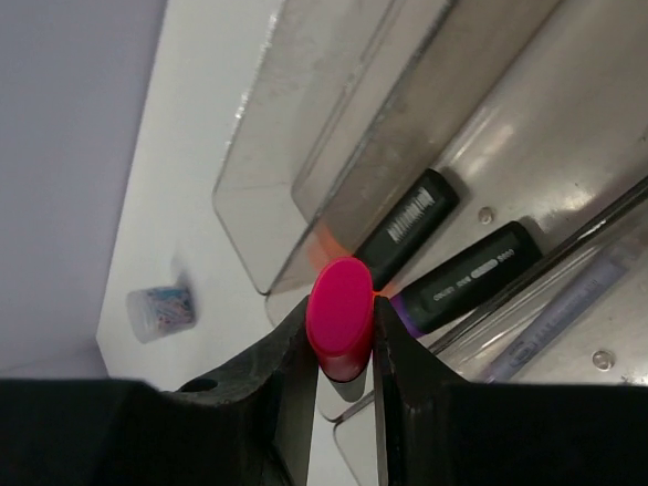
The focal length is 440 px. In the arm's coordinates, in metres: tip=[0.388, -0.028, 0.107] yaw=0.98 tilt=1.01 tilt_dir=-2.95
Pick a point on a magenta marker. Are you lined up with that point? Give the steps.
Magenta marker: at (341, 312)
Spot straight below the gripper: (475, 266)
Gap right in the picture ≈ 0.018 m, after correcting for the viewing angle (in raw pixels, the point is left of the landing spot)
Gap up in the picture ≈ 0.007 m, after correcting for the viewing angle (in raw pixels, the point is below the landing spot)
Picture right, in the arm's axes = (cos(yaw), sin(yaw)) = (cos(0.98), sin(0.98)) = (0.557, 0.830)
Picture up, in the arm's axes = (-sin(yaw), cos(yaw)) = (-0.830, 0.557)
Move = gap right · picture right + gap up · picture up = 0.018 · (0.557, 0.830) + 0.007 · (-0.830, 0.557) = (0.004, 0.019) m
Goal = tip + move = (0.388, -0.028) + (0.004, 0.019) = (0.392, -0.009) m
Length of the move = √(0.004² + 0.019²) = 0.019 m
Lined up (within 0.02 m)? 0.019 < 0.02, so yes
